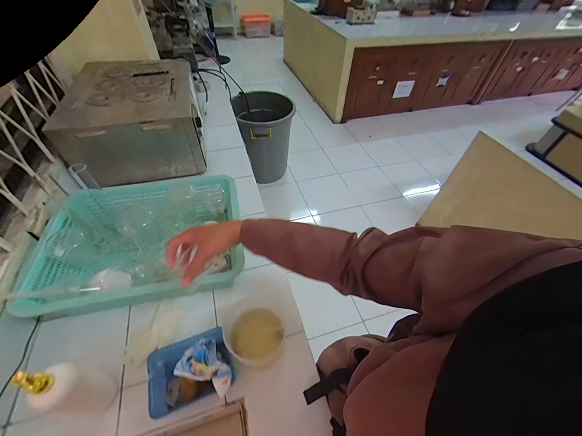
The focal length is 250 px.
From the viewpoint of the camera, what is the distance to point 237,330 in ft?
1.834

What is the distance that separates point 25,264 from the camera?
57.5 cm

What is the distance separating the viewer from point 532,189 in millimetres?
1218

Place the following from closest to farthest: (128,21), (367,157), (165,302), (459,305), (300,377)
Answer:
1. (459,305)
2. (300,377)
3. (165,302)
4. (128,21)
5. (367,157)

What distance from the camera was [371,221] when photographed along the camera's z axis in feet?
6.540

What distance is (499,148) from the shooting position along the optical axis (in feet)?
3.855

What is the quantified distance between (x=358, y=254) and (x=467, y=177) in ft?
4.430

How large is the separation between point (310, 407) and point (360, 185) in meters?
1.799

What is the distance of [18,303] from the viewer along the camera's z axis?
496mm

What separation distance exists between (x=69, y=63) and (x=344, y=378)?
1.462m

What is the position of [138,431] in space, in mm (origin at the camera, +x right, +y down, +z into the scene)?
(-297, 416, 482)

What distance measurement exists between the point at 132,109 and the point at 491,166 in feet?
5.257

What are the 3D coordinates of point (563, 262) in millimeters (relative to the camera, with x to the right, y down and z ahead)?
(194, 31, 176)

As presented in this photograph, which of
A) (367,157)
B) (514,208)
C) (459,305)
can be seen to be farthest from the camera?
(367,157)

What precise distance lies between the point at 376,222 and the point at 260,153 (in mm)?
1074

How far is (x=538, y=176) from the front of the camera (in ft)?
3.844

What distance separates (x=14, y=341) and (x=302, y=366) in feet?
2.075

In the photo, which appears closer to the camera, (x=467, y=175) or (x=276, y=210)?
(x=467, y=175)

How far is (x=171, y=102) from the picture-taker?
0.856m

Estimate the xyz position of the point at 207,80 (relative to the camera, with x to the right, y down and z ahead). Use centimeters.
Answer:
(-48.0, -79.3, 142.6)

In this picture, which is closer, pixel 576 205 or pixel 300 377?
pixel 300 377

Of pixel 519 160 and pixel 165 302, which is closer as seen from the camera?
pixel 165 302

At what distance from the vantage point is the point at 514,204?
4.268 ft
